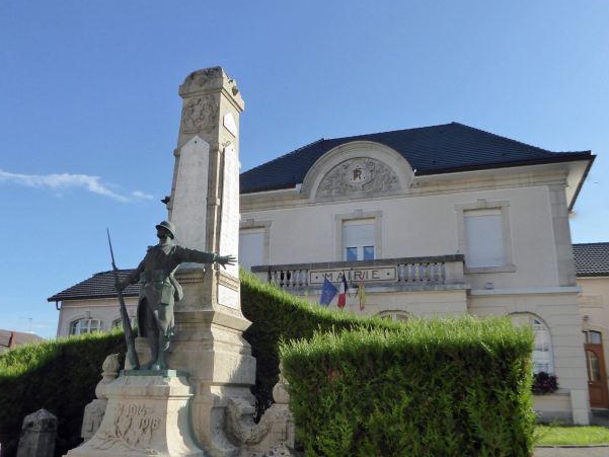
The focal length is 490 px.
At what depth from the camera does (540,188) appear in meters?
14.5

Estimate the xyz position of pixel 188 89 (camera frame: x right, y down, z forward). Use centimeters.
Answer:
(-154, -185, 654)

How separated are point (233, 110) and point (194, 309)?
2858 millimetres

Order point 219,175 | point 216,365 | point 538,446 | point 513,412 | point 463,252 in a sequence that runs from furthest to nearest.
point 463,252, point 538,446, point 219,175, point 216,365, point 513,412

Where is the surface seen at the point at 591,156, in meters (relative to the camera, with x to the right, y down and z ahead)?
(8.02, -2.00, 13.85)

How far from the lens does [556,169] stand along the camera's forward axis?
14432mm

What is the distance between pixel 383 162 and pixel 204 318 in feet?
38.9

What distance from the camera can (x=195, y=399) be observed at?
196 inches

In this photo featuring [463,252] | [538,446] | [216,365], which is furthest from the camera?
[463,252]

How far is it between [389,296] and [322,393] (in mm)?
9892

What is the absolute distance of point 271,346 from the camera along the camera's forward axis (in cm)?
653

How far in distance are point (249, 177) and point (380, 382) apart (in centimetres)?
1629

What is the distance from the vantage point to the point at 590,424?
12.4m

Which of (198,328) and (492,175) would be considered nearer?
(198,328)

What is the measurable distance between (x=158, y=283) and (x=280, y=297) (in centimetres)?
206

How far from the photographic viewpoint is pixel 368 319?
276 inches

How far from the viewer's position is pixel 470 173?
49.4 ft

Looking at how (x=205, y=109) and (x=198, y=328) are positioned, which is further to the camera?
(x=205, y=109)

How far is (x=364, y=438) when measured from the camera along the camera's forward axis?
3.27 metres

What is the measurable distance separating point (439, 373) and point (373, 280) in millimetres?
10559

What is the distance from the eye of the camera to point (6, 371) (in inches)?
266

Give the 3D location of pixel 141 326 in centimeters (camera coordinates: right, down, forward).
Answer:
(-178, 107, 523)

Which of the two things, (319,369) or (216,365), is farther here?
(216,365)
